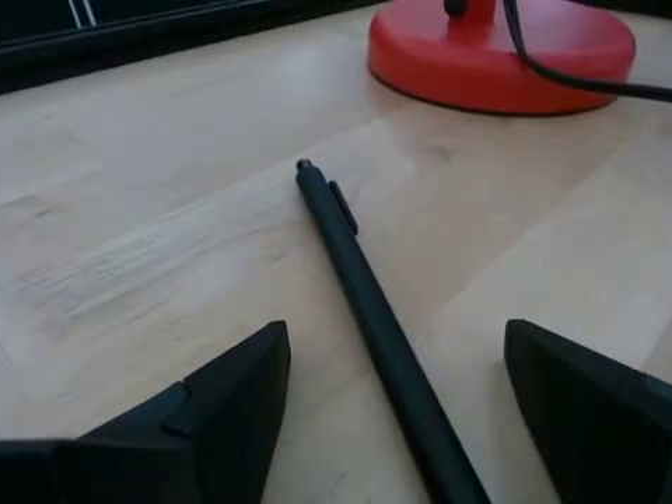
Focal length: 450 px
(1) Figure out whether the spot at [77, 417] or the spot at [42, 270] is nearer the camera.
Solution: spot at [77, 417]
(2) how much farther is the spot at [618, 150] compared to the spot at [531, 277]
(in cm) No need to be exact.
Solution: 6
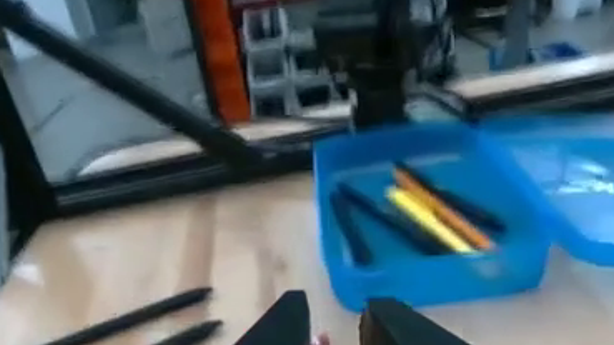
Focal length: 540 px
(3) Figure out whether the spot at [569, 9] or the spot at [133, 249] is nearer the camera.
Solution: spot at [133, 249]
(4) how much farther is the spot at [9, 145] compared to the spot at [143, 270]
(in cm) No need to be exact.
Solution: 7
